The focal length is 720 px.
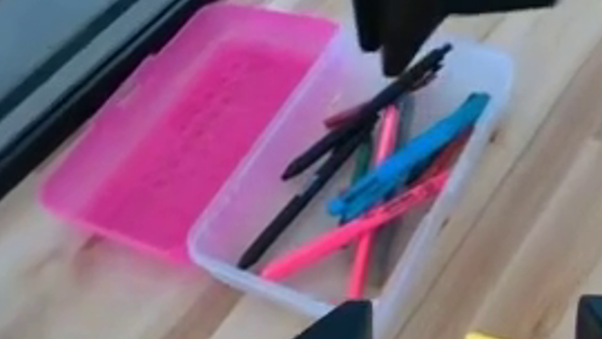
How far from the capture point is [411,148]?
1.500 feet

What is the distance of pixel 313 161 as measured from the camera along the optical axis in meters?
0.492

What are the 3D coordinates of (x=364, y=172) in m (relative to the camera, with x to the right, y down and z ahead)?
(0.043, 0.003, 0.477)

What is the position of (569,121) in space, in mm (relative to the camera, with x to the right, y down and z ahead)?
(180, -32, 466)

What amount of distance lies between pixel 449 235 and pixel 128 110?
0.264m

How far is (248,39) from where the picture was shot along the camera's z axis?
0.601 m

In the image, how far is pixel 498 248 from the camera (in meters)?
0.420

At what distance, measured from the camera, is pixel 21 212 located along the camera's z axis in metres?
0.558

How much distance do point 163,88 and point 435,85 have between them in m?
0.210

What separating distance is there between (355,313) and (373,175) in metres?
0.354

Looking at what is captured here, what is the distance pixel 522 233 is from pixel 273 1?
0.324 m

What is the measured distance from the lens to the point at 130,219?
51.5 centimetres

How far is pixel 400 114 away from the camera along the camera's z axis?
19.58 inches

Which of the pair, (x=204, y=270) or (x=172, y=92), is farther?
(x=172, y=92)

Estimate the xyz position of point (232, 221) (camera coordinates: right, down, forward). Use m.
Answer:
(-0.041, 0.034, 0.466)

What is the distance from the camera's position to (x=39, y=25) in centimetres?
242.9

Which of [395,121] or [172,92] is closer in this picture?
[395,121]

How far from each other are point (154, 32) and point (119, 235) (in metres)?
0.200

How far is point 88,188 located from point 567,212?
32.9 centimetres

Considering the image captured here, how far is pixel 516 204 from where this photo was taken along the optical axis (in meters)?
0.436
